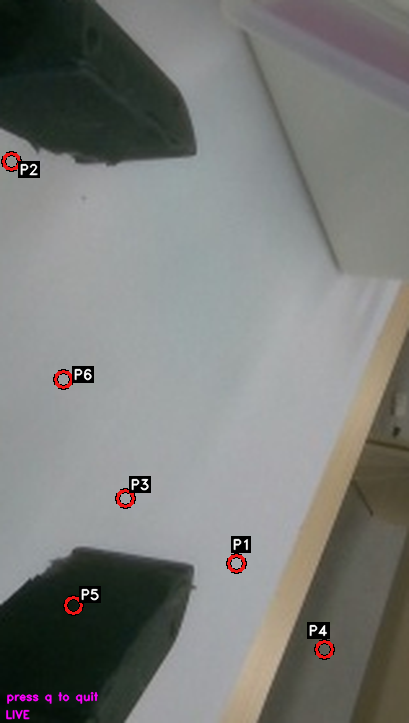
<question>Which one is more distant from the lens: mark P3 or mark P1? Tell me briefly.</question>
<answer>Looks like mark P1.</answer>
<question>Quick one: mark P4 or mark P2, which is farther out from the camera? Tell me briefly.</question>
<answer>That's mark P4.</answer>
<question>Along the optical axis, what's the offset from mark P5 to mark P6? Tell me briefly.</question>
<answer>Estimated 7.0 inches.</answer>
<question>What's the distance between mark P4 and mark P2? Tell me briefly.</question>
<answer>The distance is about 83.8 inches.</answer>
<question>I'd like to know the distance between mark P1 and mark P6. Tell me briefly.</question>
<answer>Straight line: 7.8 inches.</answer>
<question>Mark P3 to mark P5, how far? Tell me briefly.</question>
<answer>They're about 8.8 inches apart.</answer>
